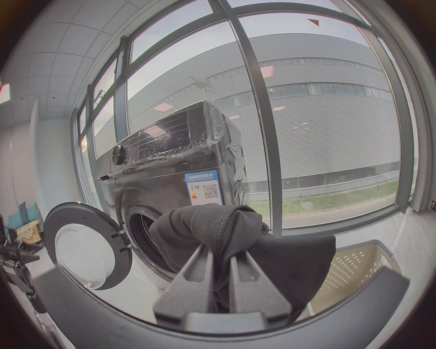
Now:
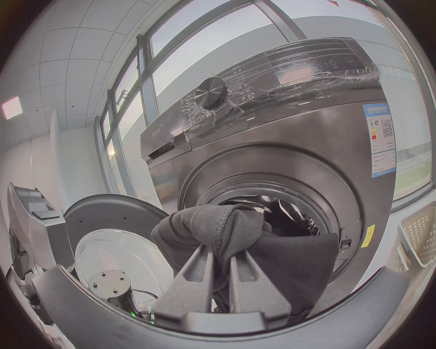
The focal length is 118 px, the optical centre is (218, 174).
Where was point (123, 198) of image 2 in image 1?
[83, 205]
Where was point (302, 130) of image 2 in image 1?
[152, 187]
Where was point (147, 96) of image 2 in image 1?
[118, 102]
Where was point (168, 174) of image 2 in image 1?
[110, 192]
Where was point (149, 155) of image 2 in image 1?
[99, 178]
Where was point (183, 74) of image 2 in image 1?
[151, 86]
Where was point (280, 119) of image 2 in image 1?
[143, 179]
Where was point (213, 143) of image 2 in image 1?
[123, 182]
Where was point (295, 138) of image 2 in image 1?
[150, 190]
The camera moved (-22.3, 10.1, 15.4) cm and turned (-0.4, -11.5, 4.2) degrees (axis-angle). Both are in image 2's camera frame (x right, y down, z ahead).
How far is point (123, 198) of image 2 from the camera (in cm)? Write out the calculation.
Match in image 1: (83, 205)
Lens distortion: too large to triangulate
Estimated depth ≈ 24.4 cm
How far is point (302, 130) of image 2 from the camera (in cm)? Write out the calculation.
Match in image 1: (152, 187)
Lens distortion: too large to triangulate
Estimated depth ≈ 13.9 cm
